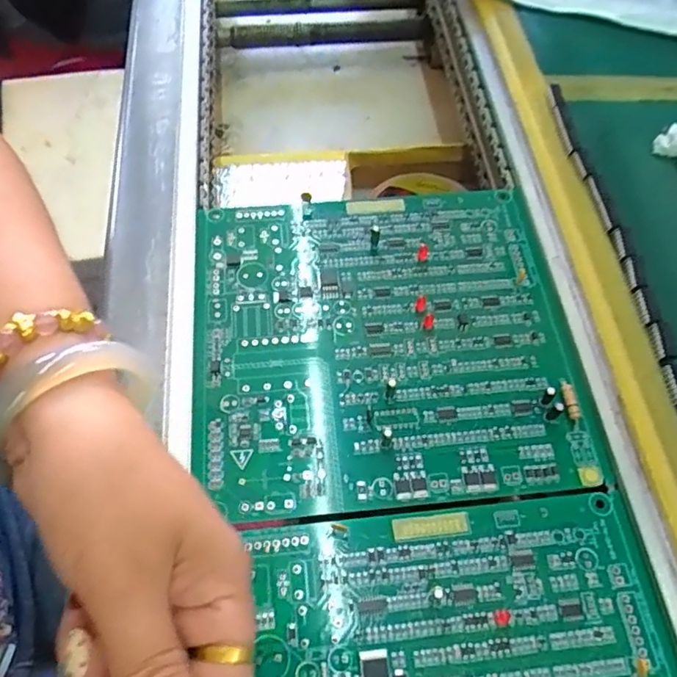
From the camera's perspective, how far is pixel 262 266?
0.321 m

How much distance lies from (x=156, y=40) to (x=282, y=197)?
149 mm

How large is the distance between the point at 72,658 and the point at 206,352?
0.151 metres

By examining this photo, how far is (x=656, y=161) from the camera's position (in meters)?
0.345

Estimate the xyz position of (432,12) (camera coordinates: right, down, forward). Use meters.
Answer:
(0.080, -0.275, 0.494)

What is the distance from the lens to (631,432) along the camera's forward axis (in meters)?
0.268

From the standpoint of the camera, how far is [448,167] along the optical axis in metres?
0.432

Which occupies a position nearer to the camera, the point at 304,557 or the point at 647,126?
the point at 304,557

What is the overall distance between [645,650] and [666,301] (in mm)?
159

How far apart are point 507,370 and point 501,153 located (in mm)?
152

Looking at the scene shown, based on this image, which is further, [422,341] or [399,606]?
[422,341]

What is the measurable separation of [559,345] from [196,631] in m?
0.212

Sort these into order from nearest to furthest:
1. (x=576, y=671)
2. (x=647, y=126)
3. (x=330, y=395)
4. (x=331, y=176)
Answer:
(x=576, y=671), (x=330, y=395), (x=647, y=126), (x=331, y=176)

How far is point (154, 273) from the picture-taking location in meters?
0.304

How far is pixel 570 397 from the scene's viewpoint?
0.914 feet

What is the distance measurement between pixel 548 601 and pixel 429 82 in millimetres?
501

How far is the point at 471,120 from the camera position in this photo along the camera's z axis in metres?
0.410

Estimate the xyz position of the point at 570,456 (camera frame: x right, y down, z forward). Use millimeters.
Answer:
(107, 54, 270)

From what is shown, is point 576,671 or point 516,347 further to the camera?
point 516,347

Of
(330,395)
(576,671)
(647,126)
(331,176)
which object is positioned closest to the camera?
(576,671)

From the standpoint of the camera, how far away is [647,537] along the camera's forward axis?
9.83 inches

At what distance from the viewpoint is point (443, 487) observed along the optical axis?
0.262m

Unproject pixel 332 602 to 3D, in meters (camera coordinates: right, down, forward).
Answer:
(-0.003, 0.108, 0.239)
